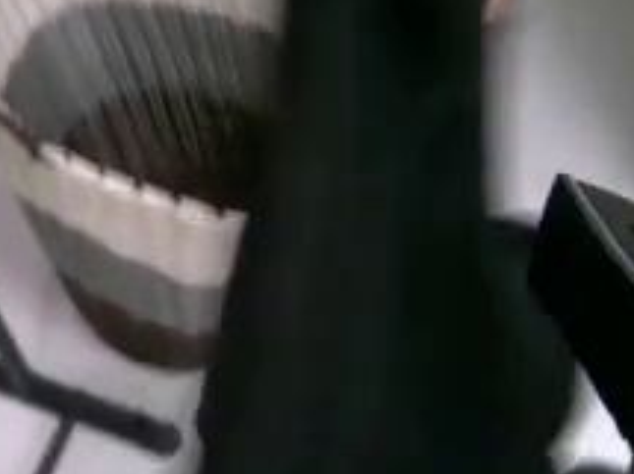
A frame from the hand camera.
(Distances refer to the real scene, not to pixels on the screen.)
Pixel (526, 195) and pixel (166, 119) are 0.485 m apart.
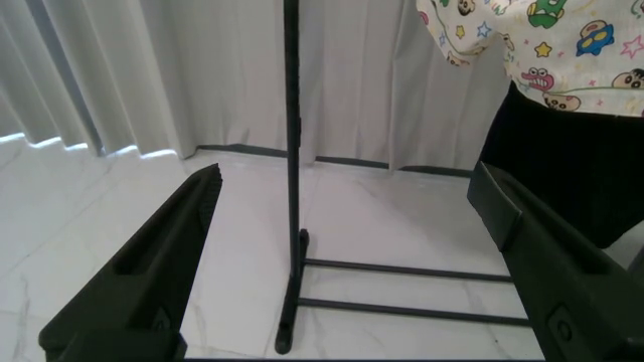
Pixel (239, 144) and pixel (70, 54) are 0.717 m apart.
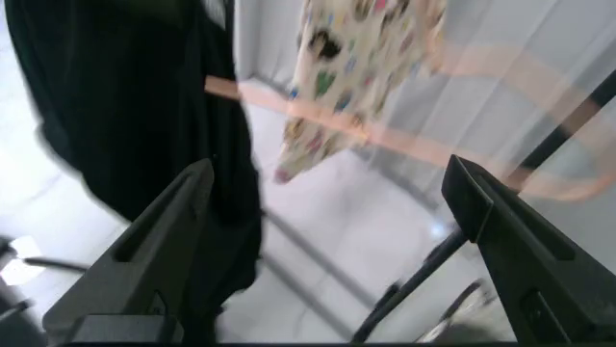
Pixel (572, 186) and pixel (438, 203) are 0.448 m apart.
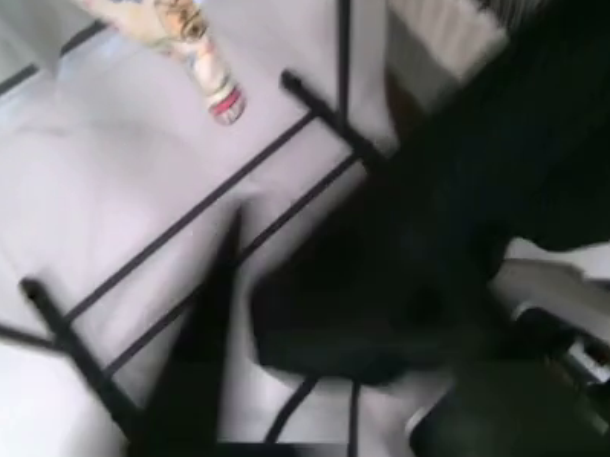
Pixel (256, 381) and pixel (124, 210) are 0.465 m apart.
